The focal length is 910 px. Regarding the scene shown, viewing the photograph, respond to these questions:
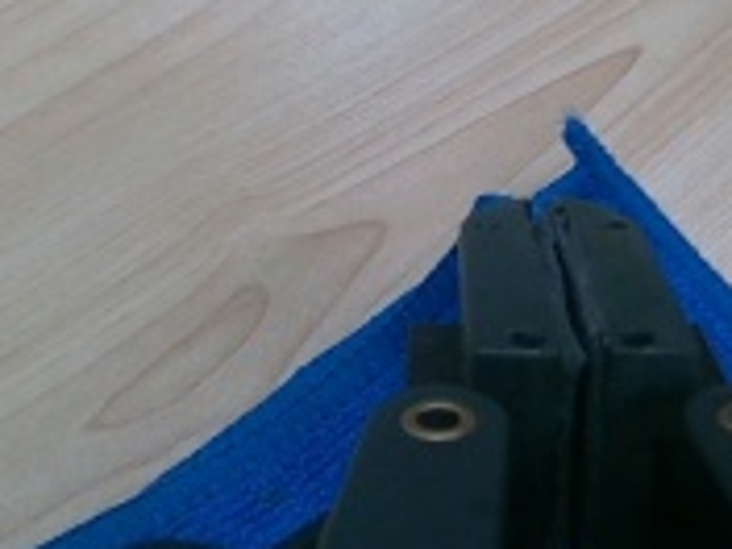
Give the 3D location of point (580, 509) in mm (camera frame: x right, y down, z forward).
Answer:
(20, 22, 83)

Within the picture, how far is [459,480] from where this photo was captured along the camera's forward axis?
0.07 metres

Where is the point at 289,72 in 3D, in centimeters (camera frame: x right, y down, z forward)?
(-1.6, -4.2, 18.9)

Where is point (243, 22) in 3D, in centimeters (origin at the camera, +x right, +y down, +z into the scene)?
(-2.6, -5.4, 19.6)

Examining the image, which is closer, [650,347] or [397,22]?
[650,347]

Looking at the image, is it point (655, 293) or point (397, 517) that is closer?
point (397, 517)

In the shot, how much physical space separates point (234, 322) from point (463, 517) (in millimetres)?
104

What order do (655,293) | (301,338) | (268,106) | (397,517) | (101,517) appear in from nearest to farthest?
(397,517) → (655,293) → (101,517) → (301,338) → (268,106)

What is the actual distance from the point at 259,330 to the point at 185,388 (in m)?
0.02

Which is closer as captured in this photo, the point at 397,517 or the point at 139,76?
the point at 397,517

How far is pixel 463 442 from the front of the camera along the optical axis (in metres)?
0.07

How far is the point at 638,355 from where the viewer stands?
7.9 cm

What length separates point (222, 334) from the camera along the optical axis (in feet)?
0.53

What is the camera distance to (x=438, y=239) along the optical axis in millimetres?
169

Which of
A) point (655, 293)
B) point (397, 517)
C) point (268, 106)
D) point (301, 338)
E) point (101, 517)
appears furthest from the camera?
point (268, 106)

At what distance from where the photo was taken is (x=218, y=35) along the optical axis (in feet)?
0.64

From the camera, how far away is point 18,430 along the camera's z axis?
0.502 ft

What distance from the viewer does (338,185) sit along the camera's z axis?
17.5 centimetres

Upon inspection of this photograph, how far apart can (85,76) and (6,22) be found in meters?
0.02

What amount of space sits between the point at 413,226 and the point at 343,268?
0.02m

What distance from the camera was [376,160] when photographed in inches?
7.01

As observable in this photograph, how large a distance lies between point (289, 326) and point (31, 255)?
0.05 meters
